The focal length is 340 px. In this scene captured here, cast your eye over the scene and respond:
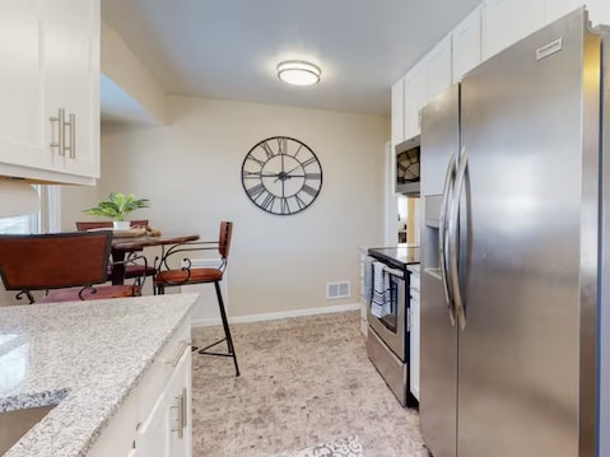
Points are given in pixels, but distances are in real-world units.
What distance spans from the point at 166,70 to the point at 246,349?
2572mm

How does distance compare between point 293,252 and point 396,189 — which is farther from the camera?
point 293,252

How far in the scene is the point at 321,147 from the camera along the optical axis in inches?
163

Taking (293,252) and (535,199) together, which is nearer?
(535,199)

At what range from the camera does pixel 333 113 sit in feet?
13.6

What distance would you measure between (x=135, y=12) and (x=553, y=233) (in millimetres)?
2567

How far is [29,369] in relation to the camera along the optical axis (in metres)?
0.85

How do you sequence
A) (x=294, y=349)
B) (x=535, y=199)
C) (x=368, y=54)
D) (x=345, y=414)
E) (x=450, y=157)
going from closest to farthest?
(x=535, y=199), (x=450, y=157), (x=345, y=414), (x=368, y=54), (x=294, y=349)

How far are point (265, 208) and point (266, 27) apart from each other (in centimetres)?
204

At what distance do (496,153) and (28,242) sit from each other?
1.97 metres

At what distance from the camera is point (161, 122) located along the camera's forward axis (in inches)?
145

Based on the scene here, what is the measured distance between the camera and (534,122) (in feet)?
3.16

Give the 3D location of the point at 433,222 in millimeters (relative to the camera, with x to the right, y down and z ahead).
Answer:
(628, -31, 1590)

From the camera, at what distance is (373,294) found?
2528 millimetres

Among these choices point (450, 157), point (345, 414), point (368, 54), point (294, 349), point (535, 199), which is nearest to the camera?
point (535, 199)

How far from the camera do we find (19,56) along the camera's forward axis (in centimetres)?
97

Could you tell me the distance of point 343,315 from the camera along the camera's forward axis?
4116mm

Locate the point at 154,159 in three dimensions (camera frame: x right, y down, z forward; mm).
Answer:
(-1552, -726, 3837)

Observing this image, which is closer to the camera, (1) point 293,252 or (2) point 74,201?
(2) point 74,201

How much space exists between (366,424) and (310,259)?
2.32m

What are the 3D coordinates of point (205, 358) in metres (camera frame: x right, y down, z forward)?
(-0.82, 1.11, 3.05)

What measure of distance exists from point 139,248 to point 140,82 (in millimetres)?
1607

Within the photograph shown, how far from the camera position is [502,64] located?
1.09 meters
